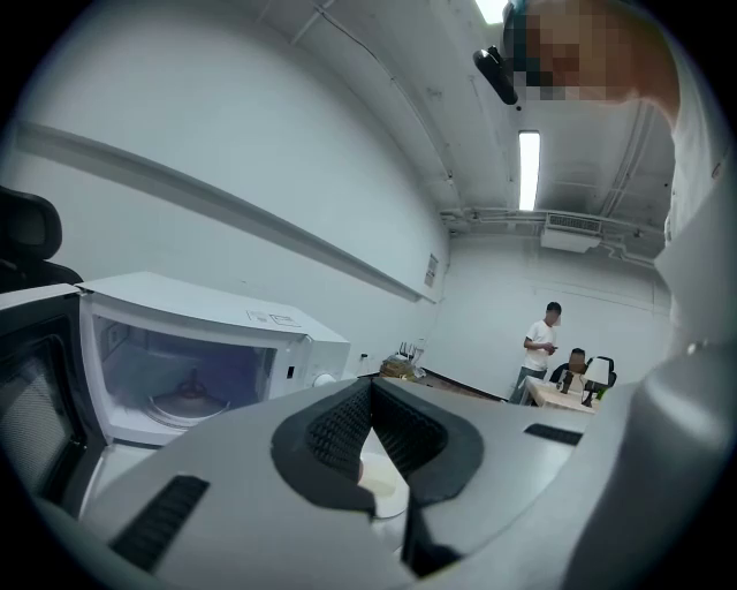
Compute the norm of the vector from the spot at <516, 320> to the microwave at <229, 327>. Use feet. -> Roughly 12.0 feet
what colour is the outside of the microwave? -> white
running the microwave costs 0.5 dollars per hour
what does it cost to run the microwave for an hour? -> 0.5 dollars
For my depth test, please say which of the spot at <516, 320> and the spot at <236, 206> is the farther object. -> The spot at <516, 320>
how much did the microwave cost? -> i can't tell what the microwave cost from a photo.
The microwave at <229, 327> — depth (feet)? -> Roughly 0.6 feet
What depth does the camera see the spot at <382, 311> at (feet)? -> Roughly 7.7 feet
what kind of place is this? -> it's an indoor room with plain pale walls and lights on the ceiling.
